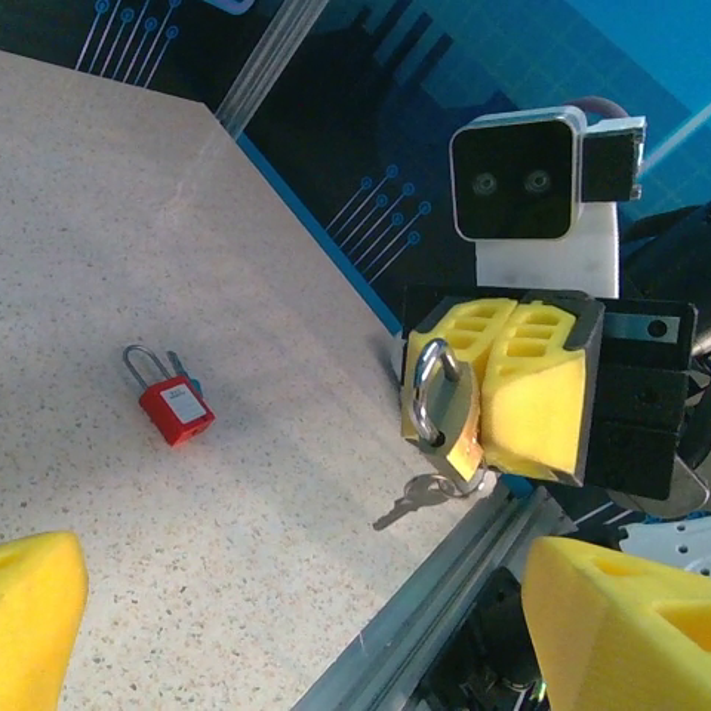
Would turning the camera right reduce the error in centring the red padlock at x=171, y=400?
no
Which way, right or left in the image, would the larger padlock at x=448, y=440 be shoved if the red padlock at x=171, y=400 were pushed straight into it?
right
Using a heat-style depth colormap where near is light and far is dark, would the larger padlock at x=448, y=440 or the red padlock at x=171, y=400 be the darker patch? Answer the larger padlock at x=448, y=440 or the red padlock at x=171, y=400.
the red padlock
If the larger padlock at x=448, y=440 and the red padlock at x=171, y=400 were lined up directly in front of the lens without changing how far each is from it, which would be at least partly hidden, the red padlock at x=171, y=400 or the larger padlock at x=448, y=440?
the red padlock
